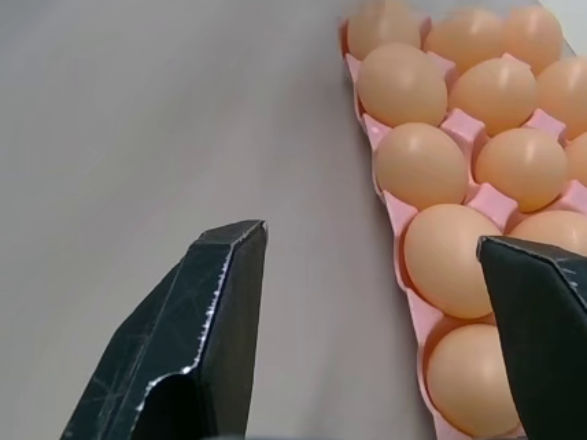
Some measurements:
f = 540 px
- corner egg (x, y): (457,259)
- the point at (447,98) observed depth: 26.2 cm
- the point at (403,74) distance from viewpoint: 25.4 cm
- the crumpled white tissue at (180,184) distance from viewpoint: Not visible
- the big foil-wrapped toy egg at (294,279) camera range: Not in frame
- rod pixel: Not in view
